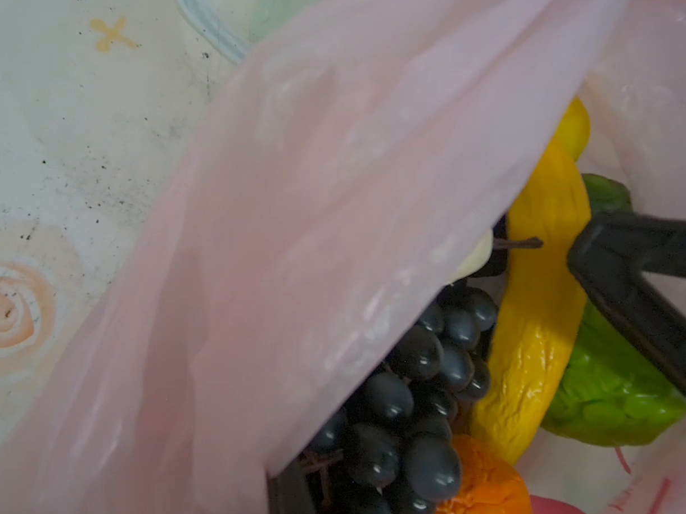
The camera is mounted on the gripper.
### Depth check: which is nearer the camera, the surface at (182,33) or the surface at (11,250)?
The surface at (11,250)

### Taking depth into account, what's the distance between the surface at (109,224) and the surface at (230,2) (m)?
Approx. 0.145 m

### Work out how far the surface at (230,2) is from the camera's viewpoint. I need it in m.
Approx. 0.208 m

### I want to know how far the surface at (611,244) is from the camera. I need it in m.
Approx. 0.113 m

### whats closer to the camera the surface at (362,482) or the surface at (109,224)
The surface at (362,482)

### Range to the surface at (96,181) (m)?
Approx. 0.151 m

